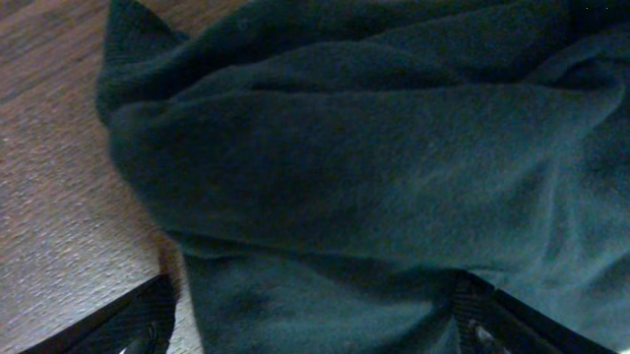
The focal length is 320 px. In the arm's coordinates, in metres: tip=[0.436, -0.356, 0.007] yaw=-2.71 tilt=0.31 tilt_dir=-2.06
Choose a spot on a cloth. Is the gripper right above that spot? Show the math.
Cloth: pixel (368, 147)
Going straight down, the gripper lands at: (313, 290)
Offset right in the picture: about 0.008 m
Offset up in the picture: about 0.046 m
Picture right, in the arm's axes = (cos(yaw), sin(yaw)) = (cos(-2.71), sin(-2.71)) = (-0.908, -0.418)
Picture up, in the arm's axes = (-sin(yaw), cos(yaw)) = (0.418, -0.908)
Move = offset right * picture right + offset up * picture up = 0.008 * (-0.908, -0.418) + 0.046 * (0.418, -0.908) = (0.012, -0.045) m
Target = tip + move = (0.436, -0.356) + (0.012, -0.045) = (0.448, -0.401) m
Distance to move = sqrt(0.012^2 + (-0.045)^2) = 0.047 m
Lined up (within 0.02 m)? 0.047 >= 0.02, so no
